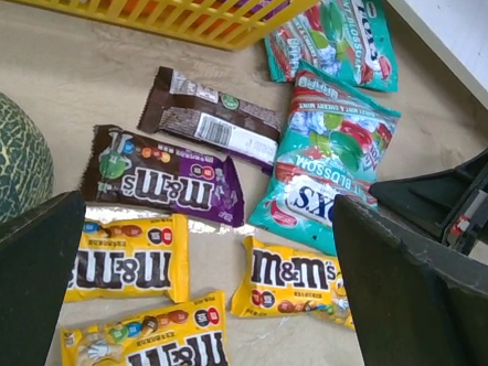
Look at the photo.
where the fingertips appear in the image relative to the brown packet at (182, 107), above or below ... below
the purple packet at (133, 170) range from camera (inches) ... 13
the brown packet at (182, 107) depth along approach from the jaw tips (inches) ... 7
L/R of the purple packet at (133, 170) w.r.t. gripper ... left
